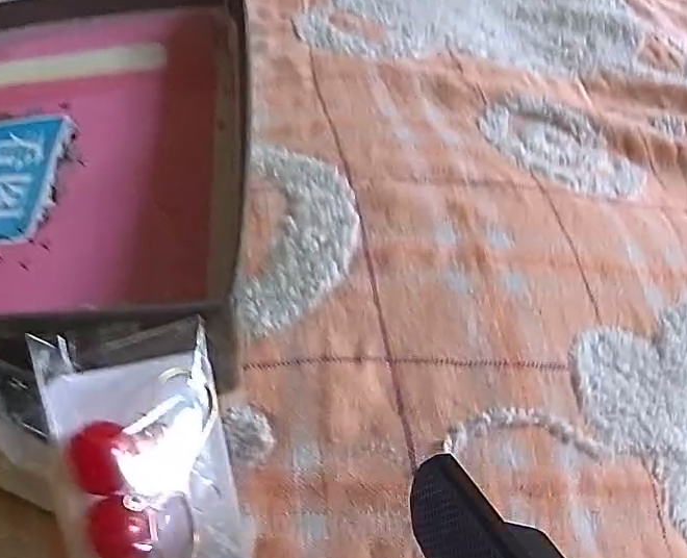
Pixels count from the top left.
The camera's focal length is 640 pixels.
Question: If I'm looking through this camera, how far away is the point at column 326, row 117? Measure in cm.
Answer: Approx. 27.4 cm.

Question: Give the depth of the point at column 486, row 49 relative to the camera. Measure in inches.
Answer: Approx. 13.0 in.

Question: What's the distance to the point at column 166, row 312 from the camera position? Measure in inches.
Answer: Approx. 6.0 in.

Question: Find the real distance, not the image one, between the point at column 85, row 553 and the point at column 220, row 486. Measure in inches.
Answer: Approx. 1.4 in.

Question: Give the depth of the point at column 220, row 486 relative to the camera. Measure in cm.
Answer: Approx. 14.1 cm.

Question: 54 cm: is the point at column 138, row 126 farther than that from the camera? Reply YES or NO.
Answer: NO.

